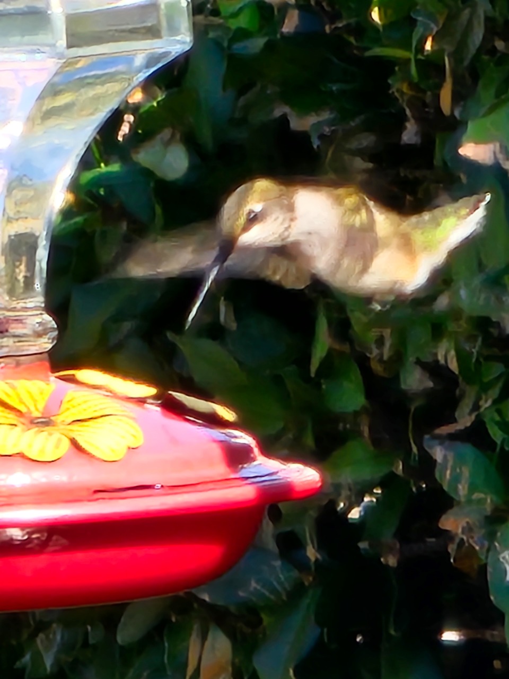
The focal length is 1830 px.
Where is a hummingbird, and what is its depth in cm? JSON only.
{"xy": [315, 240], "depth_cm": 44.6}
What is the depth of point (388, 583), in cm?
42.4
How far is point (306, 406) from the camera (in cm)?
41.3
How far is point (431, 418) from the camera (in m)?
0.418
